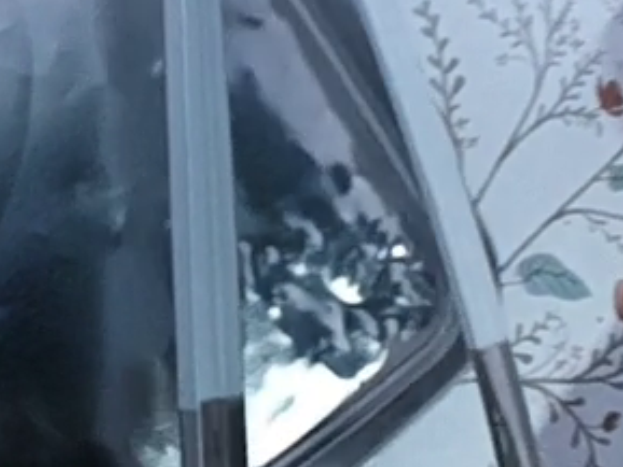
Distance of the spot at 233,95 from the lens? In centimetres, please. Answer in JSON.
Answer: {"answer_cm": 14.2}
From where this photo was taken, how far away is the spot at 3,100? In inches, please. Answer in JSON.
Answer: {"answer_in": 4.9}
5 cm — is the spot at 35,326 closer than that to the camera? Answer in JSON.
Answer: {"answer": false}
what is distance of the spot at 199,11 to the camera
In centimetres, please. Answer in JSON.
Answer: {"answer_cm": 14.0}
